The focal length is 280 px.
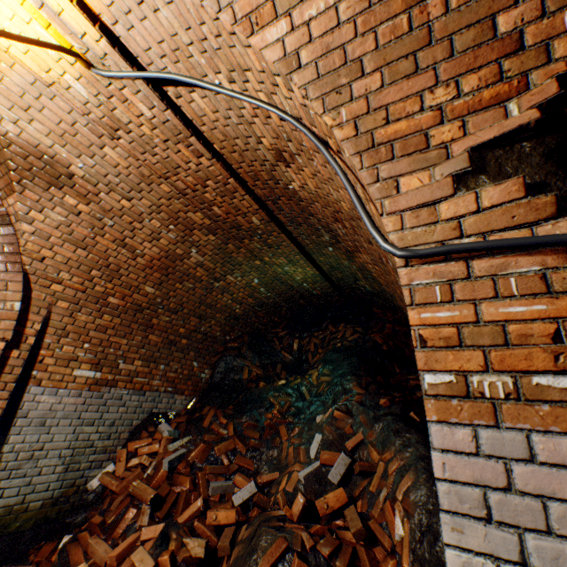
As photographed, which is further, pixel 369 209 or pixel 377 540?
pixel 377 540

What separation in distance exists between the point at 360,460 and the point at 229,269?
3.70m

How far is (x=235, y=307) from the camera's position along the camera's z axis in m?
6.28

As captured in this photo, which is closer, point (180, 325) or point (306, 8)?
point (306, 8)

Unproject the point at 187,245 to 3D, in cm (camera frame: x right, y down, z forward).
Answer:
(-158, -62, 466)

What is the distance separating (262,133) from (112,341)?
3.87 meters

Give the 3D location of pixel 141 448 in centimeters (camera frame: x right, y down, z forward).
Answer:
(-199, 231, 396)

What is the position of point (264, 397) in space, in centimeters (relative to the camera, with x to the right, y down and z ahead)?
(-32, 192, 479)

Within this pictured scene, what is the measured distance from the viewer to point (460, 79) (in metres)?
1.29

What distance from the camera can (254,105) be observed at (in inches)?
90.5

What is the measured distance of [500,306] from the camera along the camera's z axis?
110 centimetres

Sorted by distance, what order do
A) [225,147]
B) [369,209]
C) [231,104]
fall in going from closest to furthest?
1. [369,209]
2. [231,104]
3. [225,147]

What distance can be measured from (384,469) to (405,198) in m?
2.71

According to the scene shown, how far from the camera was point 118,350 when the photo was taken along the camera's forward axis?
4.54 meters

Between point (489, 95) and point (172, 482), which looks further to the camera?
point (172, 482)

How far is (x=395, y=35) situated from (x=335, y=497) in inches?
144

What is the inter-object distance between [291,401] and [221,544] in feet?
7.22

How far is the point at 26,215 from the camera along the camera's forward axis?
332 centimetres

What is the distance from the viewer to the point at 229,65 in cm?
203

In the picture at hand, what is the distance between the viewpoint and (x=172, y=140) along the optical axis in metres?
2.96

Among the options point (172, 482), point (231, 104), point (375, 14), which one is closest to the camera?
point (375, 14)

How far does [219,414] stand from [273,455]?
104cm

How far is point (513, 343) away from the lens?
3.42ft
